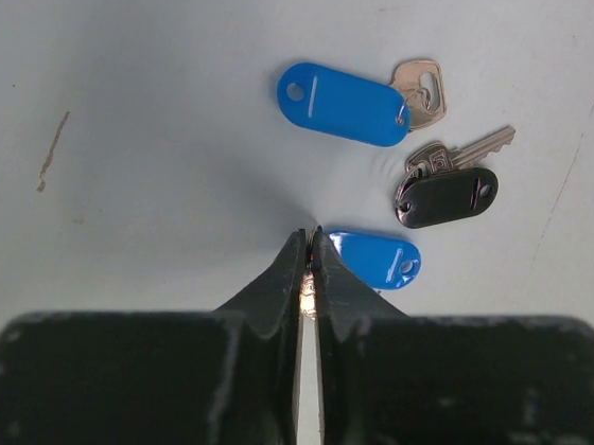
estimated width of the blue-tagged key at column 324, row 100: 0.021 m
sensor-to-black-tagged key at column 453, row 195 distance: 0.169 m
